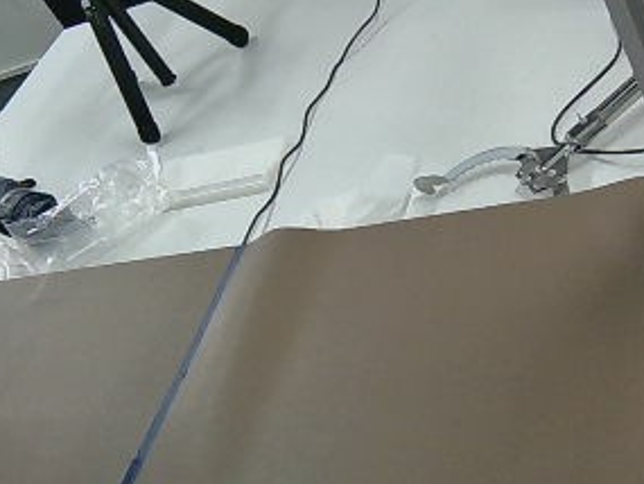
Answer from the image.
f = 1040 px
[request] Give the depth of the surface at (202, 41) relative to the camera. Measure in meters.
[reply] 1.44 m
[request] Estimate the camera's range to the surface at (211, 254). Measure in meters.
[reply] 0.87 m
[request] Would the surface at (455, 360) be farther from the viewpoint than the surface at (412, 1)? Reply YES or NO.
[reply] NO
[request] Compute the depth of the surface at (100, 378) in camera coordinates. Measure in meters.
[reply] 0.83 m
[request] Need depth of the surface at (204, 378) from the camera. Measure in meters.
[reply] 0.76 m
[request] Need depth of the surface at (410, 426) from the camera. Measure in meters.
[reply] 0.63 m
